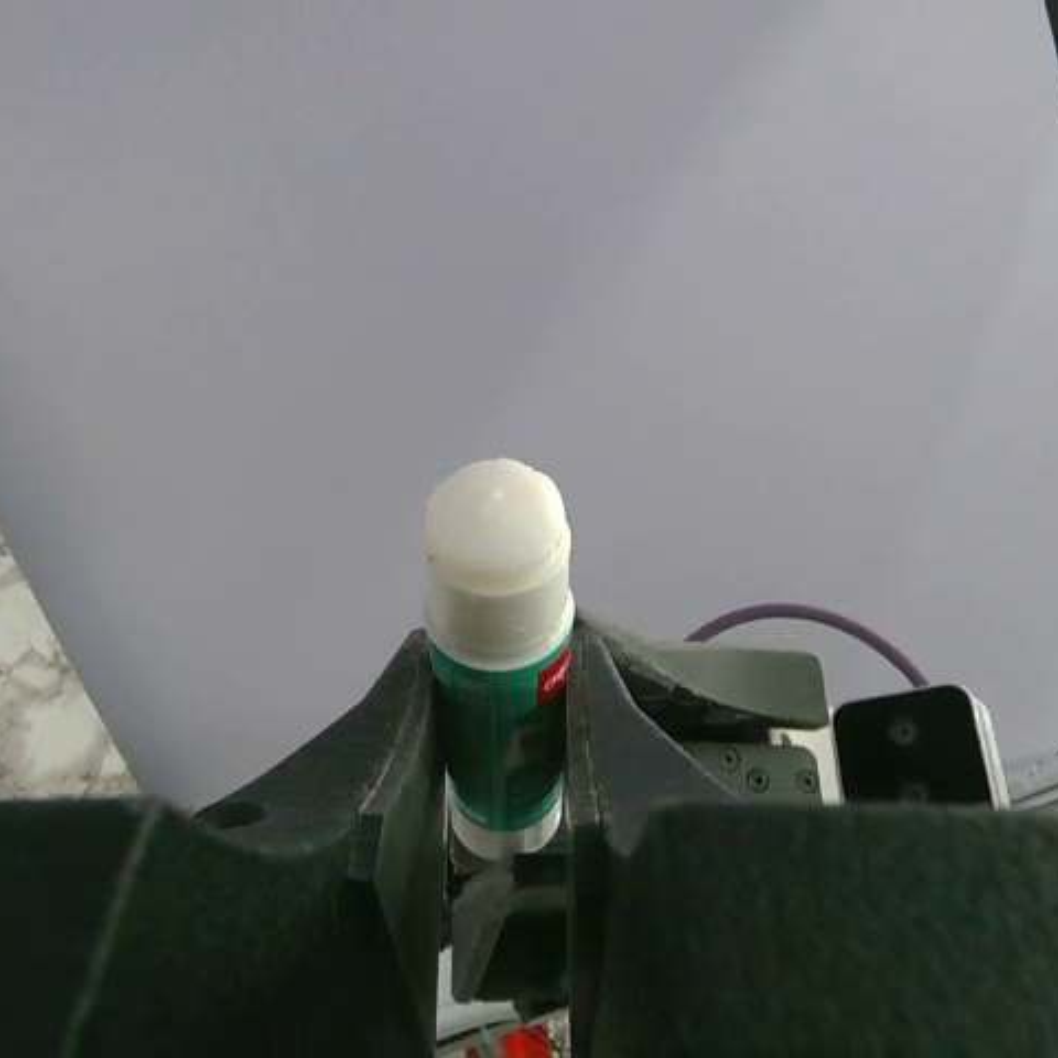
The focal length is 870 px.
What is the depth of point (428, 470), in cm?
74.8
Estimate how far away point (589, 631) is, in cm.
15.3
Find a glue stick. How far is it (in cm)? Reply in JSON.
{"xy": [501, 607], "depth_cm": 10.2}
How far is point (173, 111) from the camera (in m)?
0.68
